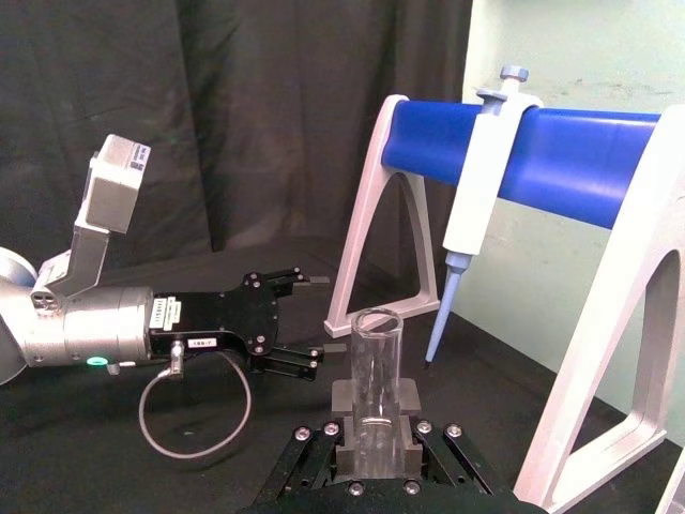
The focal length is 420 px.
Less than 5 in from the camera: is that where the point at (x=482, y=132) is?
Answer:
No
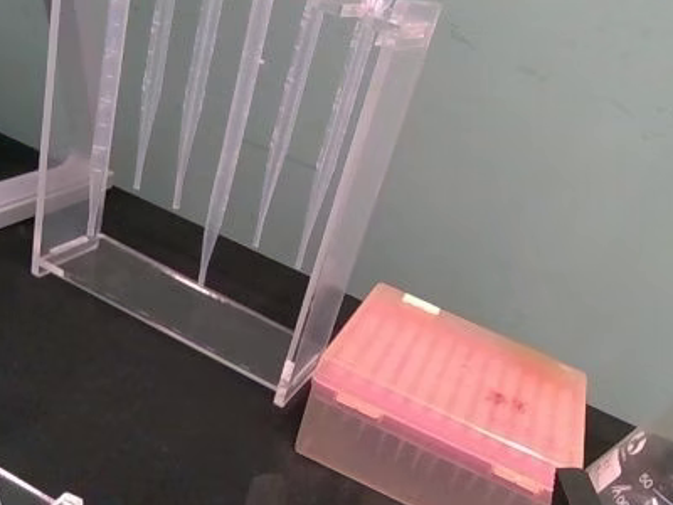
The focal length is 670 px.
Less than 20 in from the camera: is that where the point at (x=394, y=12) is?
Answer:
Yes
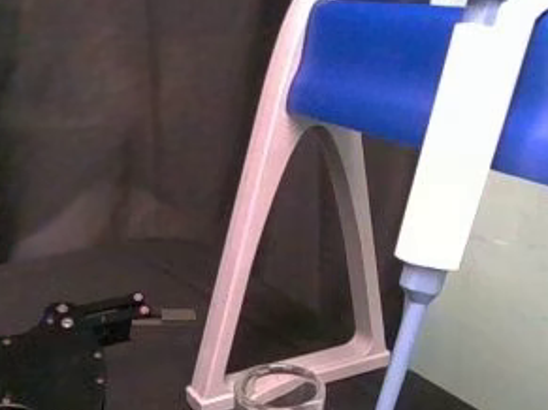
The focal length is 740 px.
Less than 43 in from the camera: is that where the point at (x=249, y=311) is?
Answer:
Yes
